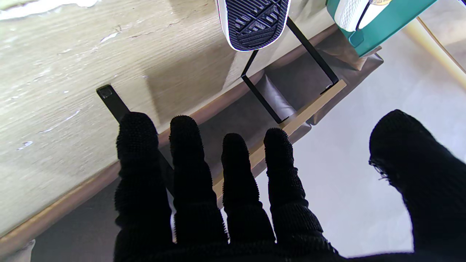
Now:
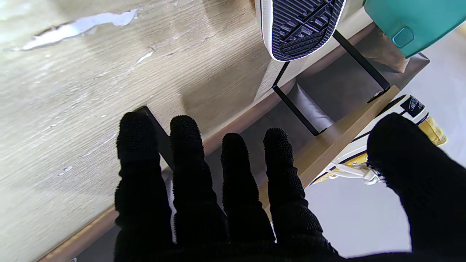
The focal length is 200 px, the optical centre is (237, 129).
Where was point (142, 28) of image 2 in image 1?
[106, 10]
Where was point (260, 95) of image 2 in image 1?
[229, 83]
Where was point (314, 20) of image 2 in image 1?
[265, 17]
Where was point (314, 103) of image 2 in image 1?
[279, 94]
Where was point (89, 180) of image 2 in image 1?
[50, 158]
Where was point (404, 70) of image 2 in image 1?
[361, 68]
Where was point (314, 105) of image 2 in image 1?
[279, 96]
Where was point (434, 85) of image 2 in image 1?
[384, 83]
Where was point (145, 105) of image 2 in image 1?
[109, 84]
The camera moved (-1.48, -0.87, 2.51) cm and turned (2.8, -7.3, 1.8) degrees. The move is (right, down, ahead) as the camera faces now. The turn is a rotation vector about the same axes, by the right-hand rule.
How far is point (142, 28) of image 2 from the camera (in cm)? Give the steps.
Match in image 1: (106, 10)
Lens distortion: small
Corrected for the turn = (106, 10) rotated by (-2.8, 7.3, -1.8) degrees = (139, 34)
Shift in y = 34 − 28 = 6 px, too small to triangulate
Depth by eye ≈ 13.0 cm
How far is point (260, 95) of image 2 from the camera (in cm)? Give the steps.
Match in image 1: (229, 83)
Lens distortion: small
Corrected for the turn = (229, 83) rotated by (-2.8, 7.3, -1.8) degrees = (253, 93)
Shift in x = 253 − 260 = -7 px, too small to triangulate
Depth by eye ≈ 45.6 cm
